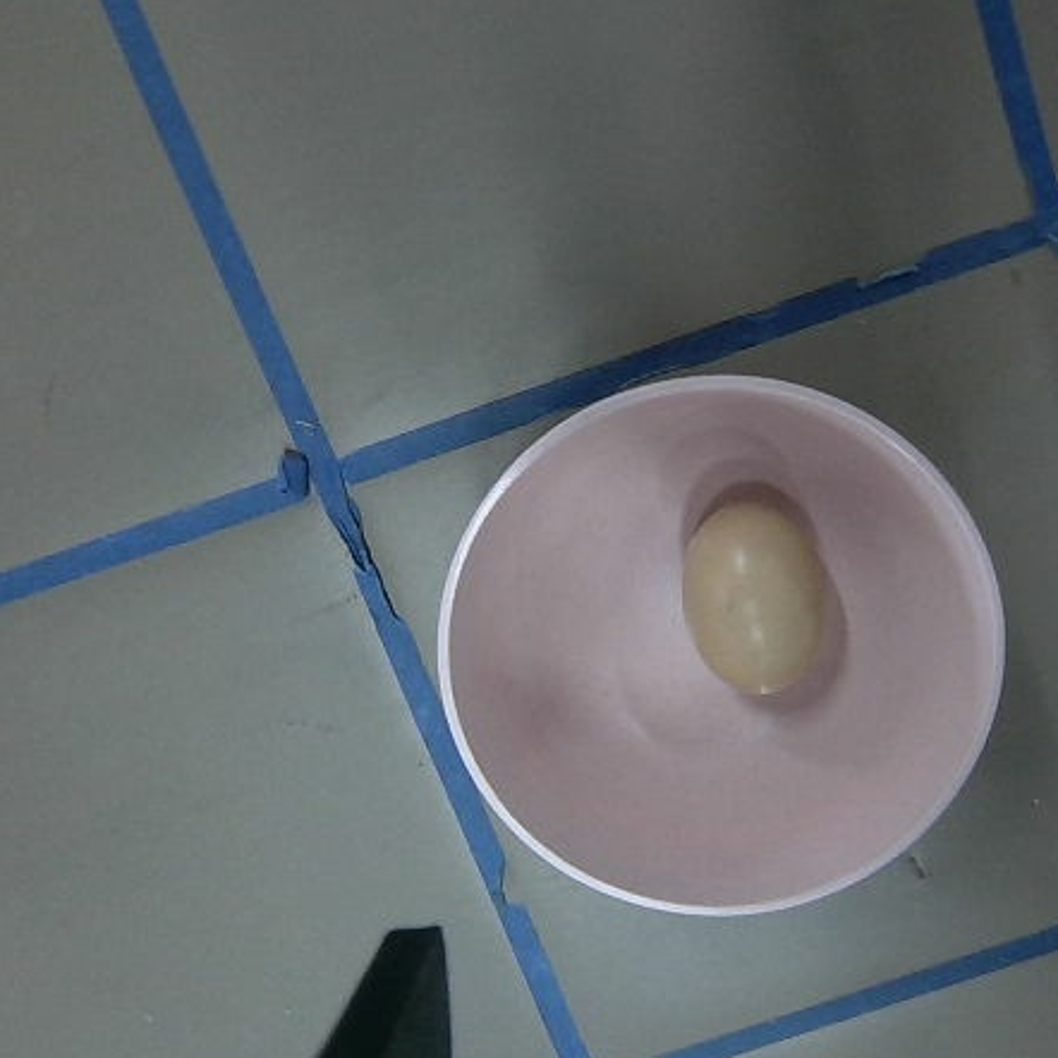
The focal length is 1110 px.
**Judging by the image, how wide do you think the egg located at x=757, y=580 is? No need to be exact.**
0.04 m

